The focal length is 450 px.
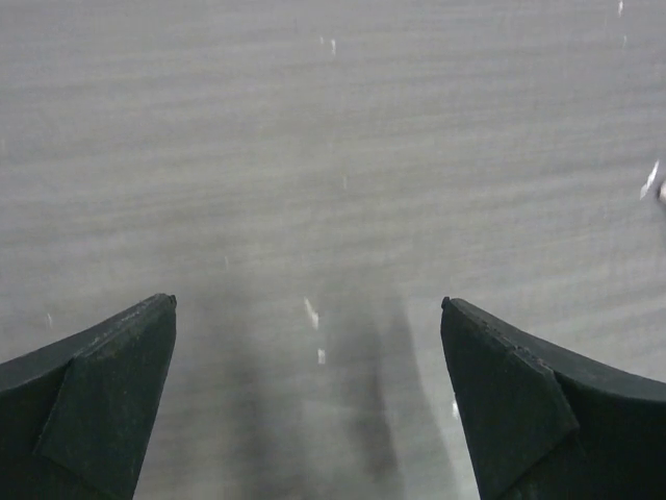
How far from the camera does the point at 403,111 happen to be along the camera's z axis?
0.228 m

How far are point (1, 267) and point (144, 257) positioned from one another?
5.5 cm

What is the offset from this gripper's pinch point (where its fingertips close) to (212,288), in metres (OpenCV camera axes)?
(-0.040, -0.003, 0.031)

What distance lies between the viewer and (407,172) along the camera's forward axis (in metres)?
0.214

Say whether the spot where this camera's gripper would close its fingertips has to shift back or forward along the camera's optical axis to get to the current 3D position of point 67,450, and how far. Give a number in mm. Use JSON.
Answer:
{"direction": "back", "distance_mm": 67}

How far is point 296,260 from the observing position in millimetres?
189

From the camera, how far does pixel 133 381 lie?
11.2 cm

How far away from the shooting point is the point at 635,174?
232mm

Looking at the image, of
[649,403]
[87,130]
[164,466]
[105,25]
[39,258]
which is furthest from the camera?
[105,25]

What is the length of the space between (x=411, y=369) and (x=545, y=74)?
18.3 centimetres

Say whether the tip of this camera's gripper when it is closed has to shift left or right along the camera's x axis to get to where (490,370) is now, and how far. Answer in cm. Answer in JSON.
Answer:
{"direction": "right", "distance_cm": 4.6}

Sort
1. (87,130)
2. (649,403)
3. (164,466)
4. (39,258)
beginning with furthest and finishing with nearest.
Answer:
(87,130) > (39,258) > (164,466) > (649,403)

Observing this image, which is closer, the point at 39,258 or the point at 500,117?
the point at 39,258

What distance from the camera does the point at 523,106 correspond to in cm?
24.0

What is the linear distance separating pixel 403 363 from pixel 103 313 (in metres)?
0.118

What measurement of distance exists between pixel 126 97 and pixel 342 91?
105 mm

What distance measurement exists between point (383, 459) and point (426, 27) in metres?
0.223

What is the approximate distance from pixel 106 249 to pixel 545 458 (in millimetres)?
168

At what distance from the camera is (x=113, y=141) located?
20.0 centimetres

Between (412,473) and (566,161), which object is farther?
(566,161)

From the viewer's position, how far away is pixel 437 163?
21.8 centimetres

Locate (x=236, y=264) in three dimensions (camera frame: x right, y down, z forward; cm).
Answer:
(-4.0, 0.6, 18.5)

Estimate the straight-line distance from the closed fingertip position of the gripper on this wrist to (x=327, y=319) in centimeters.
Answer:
3.4

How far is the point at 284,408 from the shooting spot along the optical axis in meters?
0.165

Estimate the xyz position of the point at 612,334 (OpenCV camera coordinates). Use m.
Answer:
(0.119, 0.036, 0.195)

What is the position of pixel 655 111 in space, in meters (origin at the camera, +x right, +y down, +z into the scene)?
(0.176, -0.076, 0.251)
